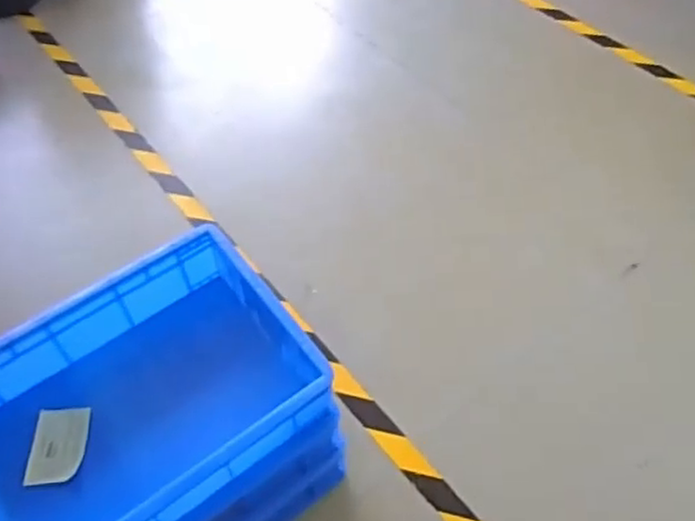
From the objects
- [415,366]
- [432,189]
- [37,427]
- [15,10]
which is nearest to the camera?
[37,427]

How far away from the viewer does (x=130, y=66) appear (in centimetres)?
160.2

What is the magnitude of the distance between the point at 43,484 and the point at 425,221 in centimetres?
79.2

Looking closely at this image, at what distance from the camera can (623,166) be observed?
1391 mm

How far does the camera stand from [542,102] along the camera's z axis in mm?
1456

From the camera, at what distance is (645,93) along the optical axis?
4.745ft

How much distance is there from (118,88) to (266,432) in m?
1.013

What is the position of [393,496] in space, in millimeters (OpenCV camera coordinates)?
(68, 341, 1043)

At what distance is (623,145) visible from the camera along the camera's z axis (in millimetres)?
1409

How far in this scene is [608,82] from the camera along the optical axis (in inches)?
57.56

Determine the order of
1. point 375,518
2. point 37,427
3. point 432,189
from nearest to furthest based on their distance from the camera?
point 37,427
point 375,518
point 432,189

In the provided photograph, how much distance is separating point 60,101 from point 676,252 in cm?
144.4

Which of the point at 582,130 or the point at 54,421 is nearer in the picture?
the point at 54,421

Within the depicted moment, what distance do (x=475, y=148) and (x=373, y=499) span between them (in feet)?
2.396

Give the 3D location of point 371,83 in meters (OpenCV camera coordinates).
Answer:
(0.055, -0.393, 1.517)

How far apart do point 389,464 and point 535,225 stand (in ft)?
1.832

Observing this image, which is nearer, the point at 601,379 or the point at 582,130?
the point at 601,379

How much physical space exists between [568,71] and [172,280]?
38.62 inches

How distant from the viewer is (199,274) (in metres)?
1.007

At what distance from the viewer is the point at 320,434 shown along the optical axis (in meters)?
0.925

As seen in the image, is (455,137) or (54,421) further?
(455,137)

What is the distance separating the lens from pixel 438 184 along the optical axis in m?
1.389

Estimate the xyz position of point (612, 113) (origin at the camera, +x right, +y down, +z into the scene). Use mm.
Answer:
(560, -311, 1441)
